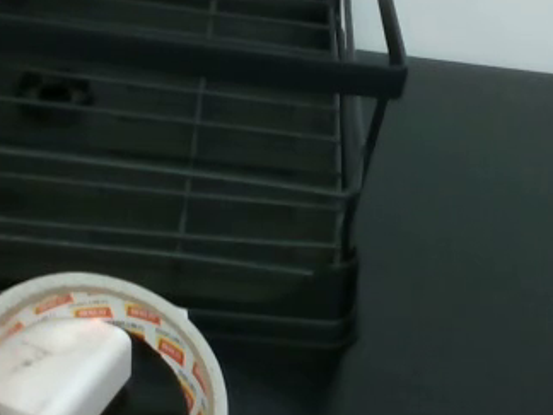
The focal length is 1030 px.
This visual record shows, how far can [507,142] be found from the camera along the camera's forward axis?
2.002 feet

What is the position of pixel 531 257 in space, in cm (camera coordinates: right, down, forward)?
(13.1, 2.5, 52.6)

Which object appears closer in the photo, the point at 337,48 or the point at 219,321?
the point at 219,321

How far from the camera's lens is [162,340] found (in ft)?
1.344

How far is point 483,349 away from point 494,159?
15.9cm

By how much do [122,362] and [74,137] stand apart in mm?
169

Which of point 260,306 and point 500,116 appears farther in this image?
point 500,116

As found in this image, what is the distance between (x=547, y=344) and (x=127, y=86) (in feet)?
0.870

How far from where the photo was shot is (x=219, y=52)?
37.6 centimetres

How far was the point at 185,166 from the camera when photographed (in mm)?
535

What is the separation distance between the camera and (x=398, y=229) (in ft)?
1.724

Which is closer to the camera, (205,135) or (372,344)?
(372,344)

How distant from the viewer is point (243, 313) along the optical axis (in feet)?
1.475

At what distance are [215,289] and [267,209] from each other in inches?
2.85

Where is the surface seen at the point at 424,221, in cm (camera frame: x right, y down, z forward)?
(7.7, 0.7, 53.5)

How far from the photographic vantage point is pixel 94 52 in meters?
0.378

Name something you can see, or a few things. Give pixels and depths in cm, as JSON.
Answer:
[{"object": "rack", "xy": [127, 38], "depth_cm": 37.4}]

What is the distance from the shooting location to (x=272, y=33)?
0.658 m
